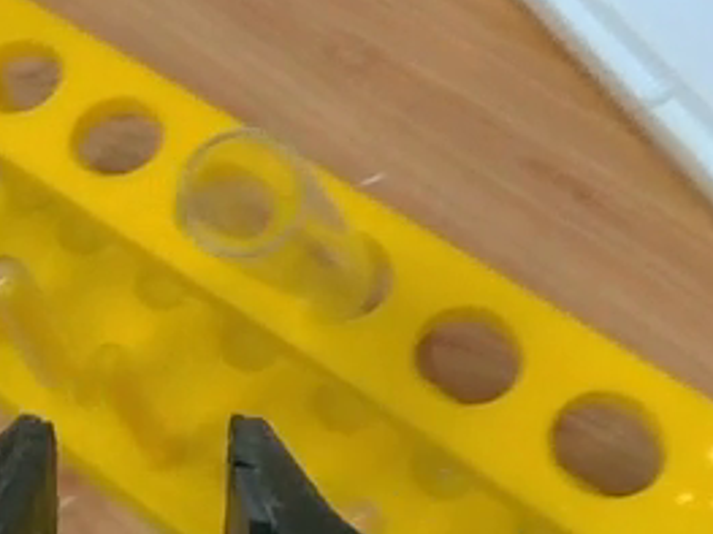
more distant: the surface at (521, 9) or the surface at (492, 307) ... The surface at (521, 9)
